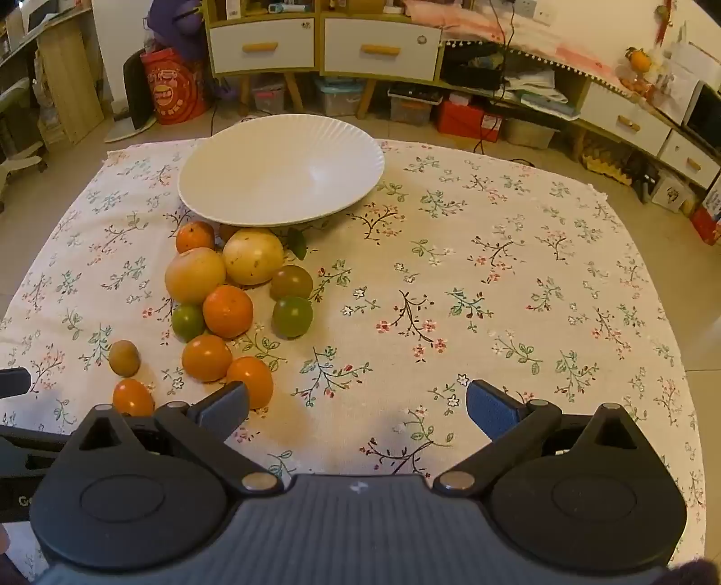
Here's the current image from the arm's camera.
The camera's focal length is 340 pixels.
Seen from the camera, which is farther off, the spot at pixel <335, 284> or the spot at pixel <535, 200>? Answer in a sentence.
Of the spot at pixel <335, 284> and the spot at pixel <535, 200>, the one with the larger depth is the spot at pixel <535, 200>.
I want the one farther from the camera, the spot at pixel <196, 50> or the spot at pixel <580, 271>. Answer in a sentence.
Of the spot at pixel <196, 50> and the spot at pixel <580, 271>, the one sitting further away is the spot at pixel <196, 50>.
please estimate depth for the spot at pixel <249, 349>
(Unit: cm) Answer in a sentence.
The camera sees the spot at pixel <249, 349> at a depth of 23.5 centimetres.
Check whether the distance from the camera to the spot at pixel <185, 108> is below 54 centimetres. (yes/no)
No.
